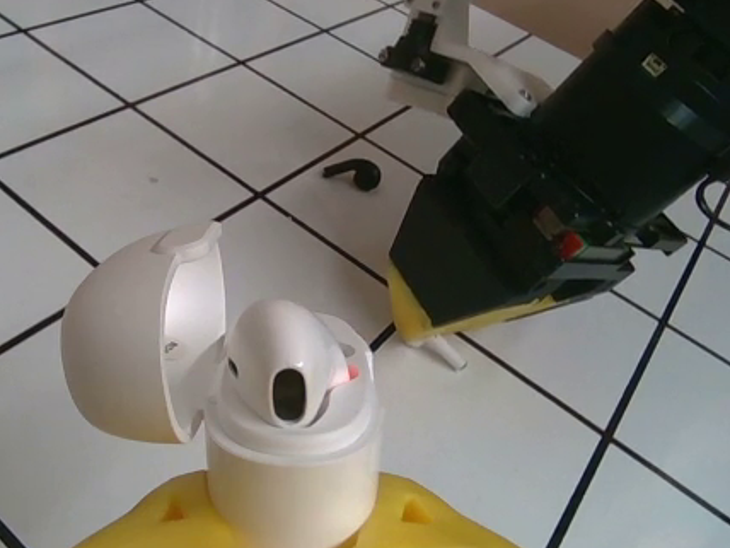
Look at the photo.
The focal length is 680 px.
If the lid at column 142, row 328 and the white earbud at column 287, row 361 swapped places, which way would the lid at column 142, row 328 have to move across the image, left or right?
Options: right | left
right
For the lid at column 142, row 328 to come late in a sideways sweep across the picture, which side should the sweep start on, right or left?
Options: right | left
right
